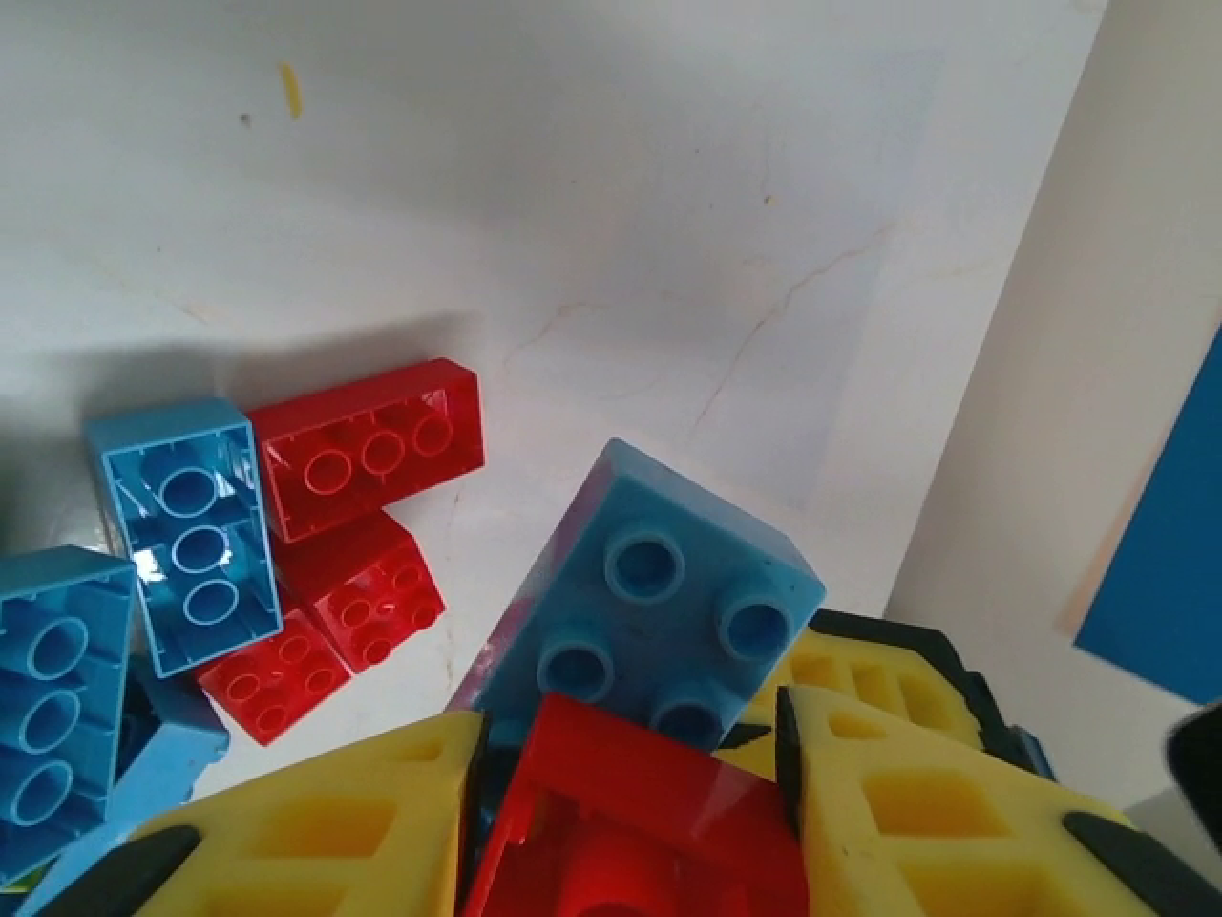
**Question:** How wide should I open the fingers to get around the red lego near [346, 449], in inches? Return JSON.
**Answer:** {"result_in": 1.4}

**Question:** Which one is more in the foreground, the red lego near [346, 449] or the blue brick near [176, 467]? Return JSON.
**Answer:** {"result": "blue brick"}

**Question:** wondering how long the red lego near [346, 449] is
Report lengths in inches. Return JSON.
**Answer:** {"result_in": 2.5}

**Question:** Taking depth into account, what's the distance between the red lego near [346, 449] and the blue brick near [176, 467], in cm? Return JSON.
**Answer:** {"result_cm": 4.3}

